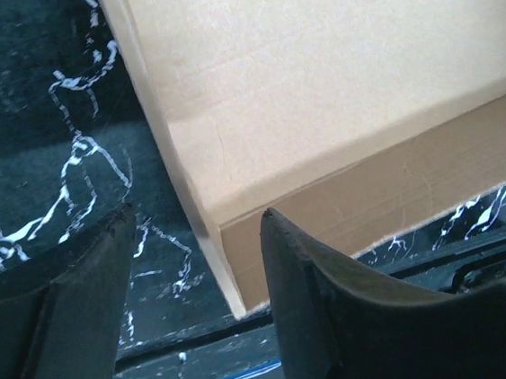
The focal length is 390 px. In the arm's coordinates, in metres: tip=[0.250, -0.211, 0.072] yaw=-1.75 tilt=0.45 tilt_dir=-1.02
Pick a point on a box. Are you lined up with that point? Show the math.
Box: at (332, 66)
Going straight down, the gripper lands at: (161, 148)
Error right in the image ≈ 0.091 m
Error up in the image ≈ 0.031 m
Image right, in the arm's axes = (cos(yaw), sin(yaw)) = (cos(-1.75), sin(-1.75)) = (-0.178, -0.984)
Image up, in the arm's axes = (-sin(yaw), cos(yaw)) = (0.984, -0.178)
Move = error right · image right + error up · image up = 0.091 · (-0.178, -0.984) + 0.031 · (0.984, -0.178) = (0.014, -0.095) m
New position = tip + move = (0.250, -0.211) + (0.014, -0.095) = (0.264, -0.306) m
Length of the move = √(0.014² + (-0.095)²) = 0.096 m
Lined up (within 0.02 m)? 0.096 ≥ 0.02, so no
